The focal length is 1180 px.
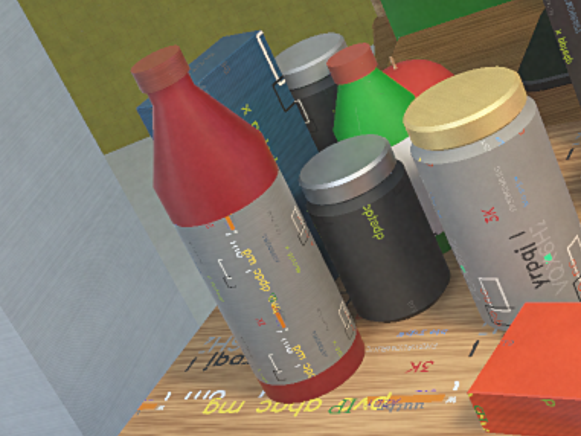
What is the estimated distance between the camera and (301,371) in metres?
0.697

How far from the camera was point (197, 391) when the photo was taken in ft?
2.528

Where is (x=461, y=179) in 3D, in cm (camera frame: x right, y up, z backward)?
(9.0, 2.0, -62.3)

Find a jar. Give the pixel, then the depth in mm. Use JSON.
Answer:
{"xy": [499, 194], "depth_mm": 624}

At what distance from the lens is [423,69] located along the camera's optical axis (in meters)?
0.891

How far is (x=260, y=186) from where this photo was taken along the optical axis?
2.152 ft

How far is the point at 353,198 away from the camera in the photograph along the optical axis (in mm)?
699

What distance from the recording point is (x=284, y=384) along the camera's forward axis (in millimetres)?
704

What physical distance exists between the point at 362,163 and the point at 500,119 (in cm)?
11.1

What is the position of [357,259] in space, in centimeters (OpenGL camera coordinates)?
(4.1, -2.5, -71.6)

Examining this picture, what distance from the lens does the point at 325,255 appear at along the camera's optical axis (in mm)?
811

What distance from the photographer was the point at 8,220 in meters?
1.915
